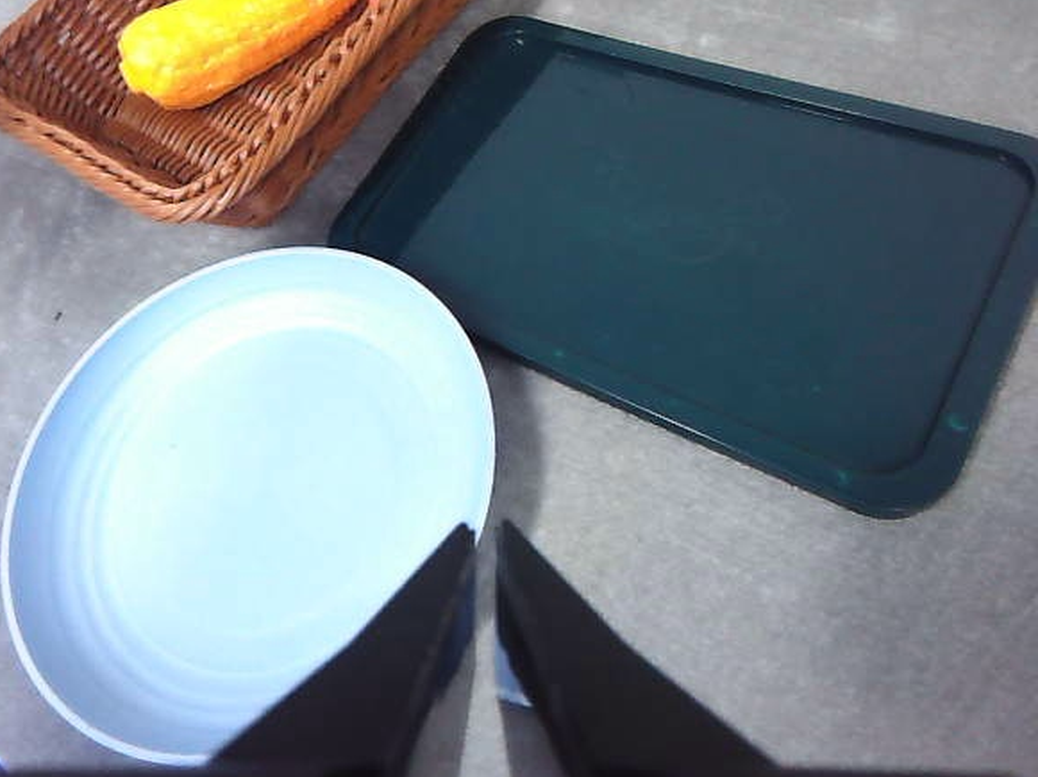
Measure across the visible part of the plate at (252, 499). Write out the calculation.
Actual size ≈ 19.1 cm
Edge pixels: (19, 657), (446, 307)
Size in the image = sqrt((446 - 19)^2 + (657 - 307)^2) = 552 px
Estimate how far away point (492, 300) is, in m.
0.33
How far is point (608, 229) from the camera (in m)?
0.33
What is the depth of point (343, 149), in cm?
39.6
